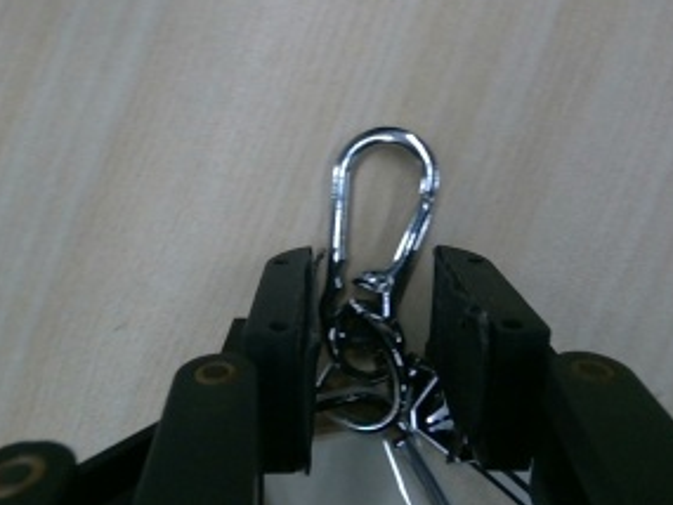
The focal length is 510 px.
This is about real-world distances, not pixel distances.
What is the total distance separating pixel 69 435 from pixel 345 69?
0.102 metres

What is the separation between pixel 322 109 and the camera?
0.110 m

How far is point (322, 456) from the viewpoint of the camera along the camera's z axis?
97mm

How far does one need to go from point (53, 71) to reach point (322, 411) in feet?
0.300

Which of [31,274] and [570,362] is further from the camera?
[31,274]

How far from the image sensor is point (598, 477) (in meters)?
0.051

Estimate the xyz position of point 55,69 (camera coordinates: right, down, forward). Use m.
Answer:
(-0.061, -0.040, 0.110)

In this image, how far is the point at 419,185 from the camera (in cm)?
11.2

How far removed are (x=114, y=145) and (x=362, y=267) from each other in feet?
0.199

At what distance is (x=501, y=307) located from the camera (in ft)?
0.239

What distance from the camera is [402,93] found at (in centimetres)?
11.0

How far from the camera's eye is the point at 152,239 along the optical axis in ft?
0.367

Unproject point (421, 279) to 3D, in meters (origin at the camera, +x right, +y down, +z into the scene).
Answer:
(0.016, 0.005, 0.099)

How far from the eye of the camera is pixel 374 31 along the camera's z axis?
0.109m

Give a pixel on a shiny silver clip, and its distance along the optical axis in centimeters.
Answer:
[383, 199], 11.1 centimeters

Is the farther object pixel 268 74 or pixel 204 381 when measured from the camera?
pixel 268 74

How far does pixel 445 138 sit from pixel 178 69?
0.059 metres
